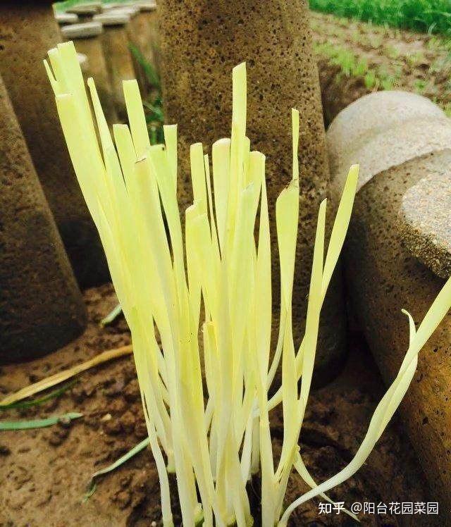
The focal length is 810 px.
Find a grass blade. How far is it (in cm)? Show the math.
Pixel: (114, 466)
Edges: (83, 498), (148, 438)
Size in the image = √((148 − 83)² + (498 − 438)²) = 88 px
Real size ≈ 7.1 cm
Depth = focal length × real size / size in the image = 810 × 7.1 / 88 = 65.4 cm
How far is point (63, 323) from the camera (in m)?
0.776
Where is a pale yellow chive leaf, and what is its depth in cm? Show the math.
Pixel: (340, 225)
Edges: (323, 296), (356, 165)
Size in the image = √((356 − 323)² + (296 − 165)²) = 135 px
Real size ≈ 8.5 cm
Depth = focal length × real size / size in the image = 810 × 8.5 / 135 = 51.0 cm
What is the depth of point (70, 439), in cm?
68.0
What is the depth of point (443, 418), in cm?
56.6
